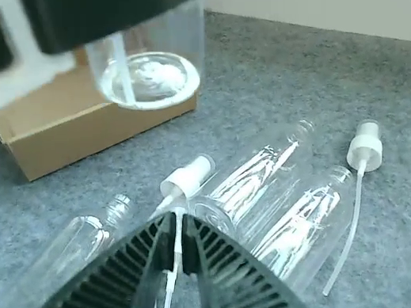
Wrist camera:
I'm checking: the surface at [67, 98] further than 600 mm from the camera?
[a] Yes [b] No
b
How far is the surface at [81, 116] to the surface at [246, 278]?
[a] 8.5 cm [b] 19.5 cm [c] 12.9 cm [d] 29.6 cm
b
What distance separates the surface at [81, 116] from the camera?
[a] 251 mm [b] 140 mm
a
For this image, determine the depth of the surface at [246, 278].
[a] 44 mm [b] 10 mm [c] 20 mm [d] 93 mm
d
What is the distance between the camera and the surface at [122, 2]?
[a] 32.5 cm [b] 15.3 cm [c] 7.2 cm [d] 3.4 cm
c
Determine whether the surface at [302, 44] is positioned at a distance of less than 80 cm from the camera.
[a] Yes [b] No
a
